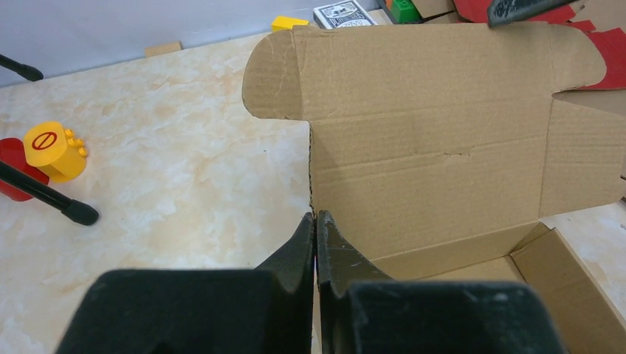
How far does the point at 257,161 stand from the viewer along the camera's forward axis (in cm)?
33.8

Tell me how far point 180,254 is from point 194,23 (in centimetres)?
34.3

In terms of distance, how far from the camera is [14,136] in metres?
0.37

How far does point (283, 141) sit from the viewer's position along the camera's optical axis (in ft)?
1.15

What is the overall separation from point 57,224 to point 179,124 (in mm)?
156

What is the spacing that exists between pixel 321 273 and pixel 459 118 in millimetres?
153

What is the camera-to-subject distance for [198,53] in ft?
1.46

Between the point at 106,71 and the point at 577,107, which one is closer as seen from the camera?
the point at 577,107

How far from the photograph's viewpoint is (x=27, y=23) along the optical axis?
1.309 feet

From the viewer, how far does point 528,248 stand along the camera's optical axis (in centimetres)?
25.0

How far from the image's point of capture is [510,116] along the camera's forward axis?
0.675 feet

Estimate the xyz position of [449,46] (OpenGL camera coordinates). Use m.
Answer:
(0.078, 0.077, -0.187)

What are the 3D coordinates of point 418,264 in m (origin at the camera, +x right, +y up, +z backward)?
(0.072, -0.063, -0.229)

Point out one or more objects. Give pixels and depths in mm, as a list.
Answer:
- lid panel [443, 140]: 193 mm

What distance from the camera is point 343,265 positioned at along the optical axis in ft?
0.28

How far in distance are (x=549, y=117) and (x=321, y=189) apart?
0.17 m

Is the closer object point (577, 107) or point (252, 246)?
point (577, 107)

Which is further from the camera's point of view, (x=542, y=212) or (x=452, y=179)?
(x=542, y=212)
